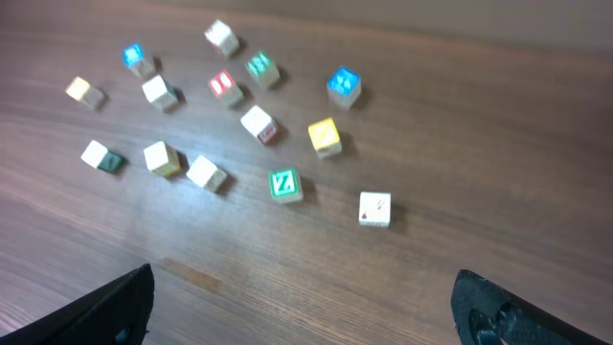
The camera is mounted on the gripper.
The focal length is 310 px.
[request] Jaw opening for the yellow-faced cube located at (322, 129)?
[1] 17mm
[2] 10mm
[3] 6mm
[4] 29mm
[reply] 4
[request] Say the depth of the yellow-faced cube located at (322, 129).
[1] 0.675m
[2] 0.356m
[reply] 2
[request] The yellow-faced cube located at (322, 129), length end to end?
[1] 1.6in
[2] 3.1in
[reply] 1
